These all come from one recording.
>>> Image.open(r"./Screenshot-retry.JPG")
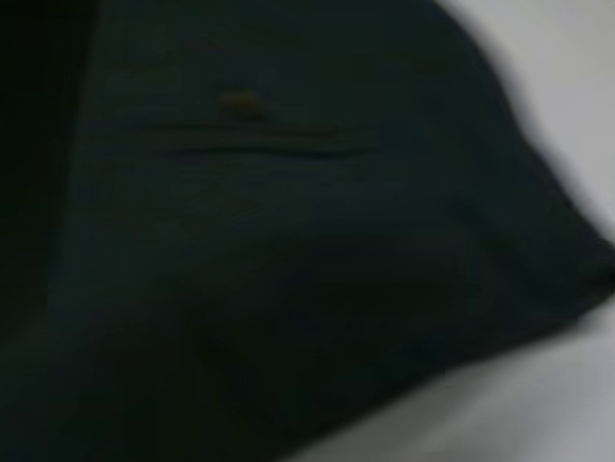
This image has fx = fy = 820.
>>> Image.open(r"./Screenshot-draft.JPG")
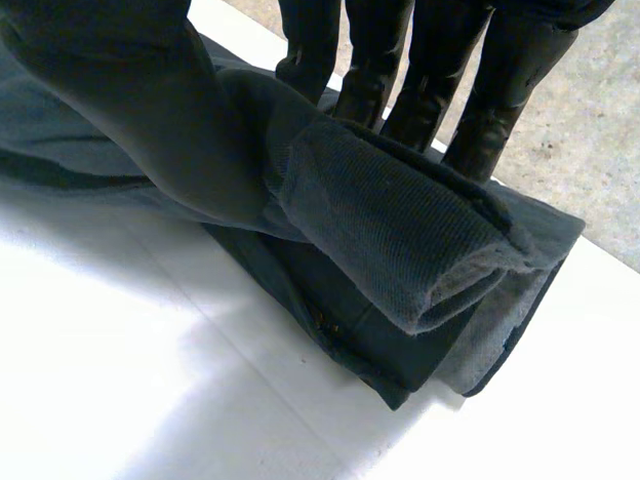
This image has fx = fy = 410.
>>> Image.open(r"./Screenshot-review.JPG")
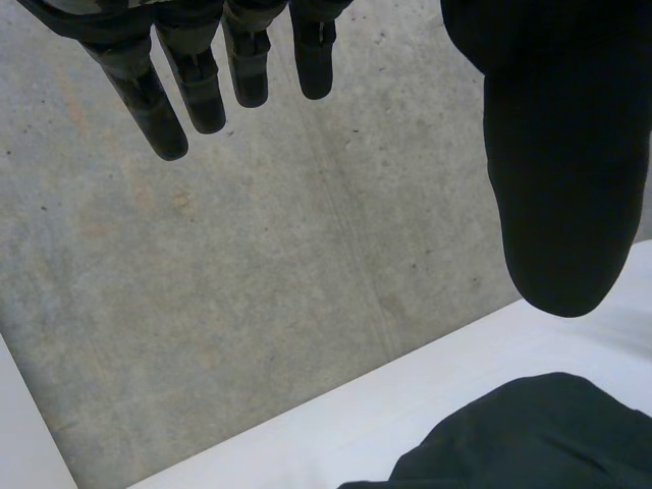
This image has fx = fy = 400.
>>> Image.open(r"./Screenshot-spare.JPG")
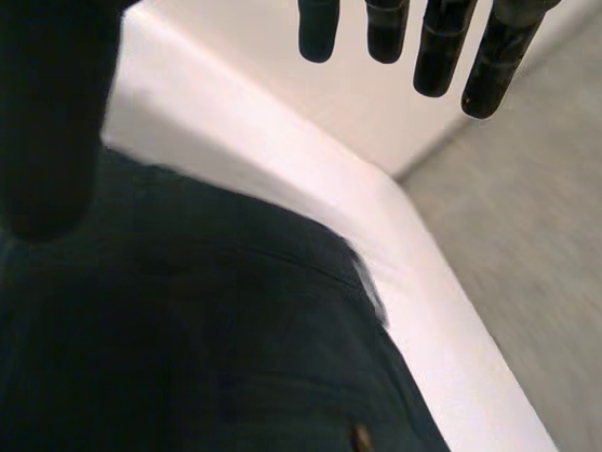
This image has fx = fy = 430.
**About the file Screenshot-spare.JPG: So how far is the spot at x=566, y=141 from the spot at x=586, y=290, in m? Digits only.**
0.245

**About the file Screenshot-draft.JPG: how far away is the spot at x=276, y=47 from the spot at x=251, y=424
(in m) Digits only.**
0.657

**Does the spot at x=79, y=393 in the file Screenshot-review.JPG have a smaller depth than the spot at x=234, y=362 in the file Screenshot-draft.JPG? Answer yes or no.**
No

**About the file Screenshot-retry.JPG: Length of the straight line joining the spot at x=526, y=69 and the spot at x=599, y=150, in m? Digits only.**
0.073

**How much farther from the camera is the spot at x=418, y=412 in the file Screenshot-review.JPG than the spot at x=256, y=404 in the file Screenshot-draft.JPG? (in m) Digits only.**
0.408

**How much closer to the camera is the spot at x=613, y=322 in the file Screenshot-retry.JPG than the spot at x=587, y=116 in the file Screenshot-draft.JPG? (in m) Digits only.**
0.128

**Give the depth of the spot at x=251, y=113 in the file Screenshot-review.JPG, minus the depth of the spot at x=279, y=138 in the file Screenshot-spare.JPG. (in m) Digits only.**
0.119

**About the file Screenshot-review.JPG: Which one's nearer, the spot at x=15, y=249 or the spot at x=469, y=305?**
spot at x=15, y=249

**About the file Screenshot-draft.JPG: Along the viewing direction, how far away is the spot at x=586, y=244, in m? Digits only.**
0.548

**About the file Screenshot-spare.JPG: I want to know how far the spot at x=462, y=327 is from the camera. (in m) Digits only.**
0.590

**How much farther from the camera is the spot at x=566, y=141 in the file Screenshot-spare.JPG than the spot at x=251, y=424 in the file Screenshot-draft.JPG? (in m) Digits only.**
0.508

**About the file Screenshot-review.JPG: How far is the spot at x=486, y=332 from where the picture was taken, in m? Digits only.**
0.739

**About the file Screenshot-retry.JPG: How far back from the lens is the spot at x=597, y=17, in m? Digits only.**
0.622

